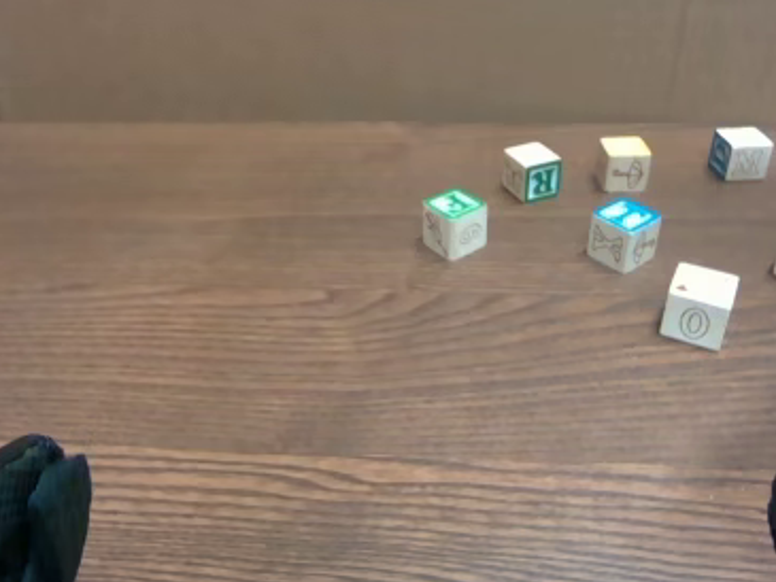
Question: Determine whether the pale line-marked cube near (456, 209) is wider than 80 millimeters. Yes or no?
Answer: no

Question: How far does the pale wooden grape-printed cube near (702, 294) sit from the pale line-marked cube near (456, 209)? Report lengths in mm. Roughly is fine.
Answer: 147 millimeters or so.

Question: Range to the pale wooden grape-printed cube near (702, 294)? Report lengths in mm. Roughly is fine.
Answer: 344 millimeters or so.

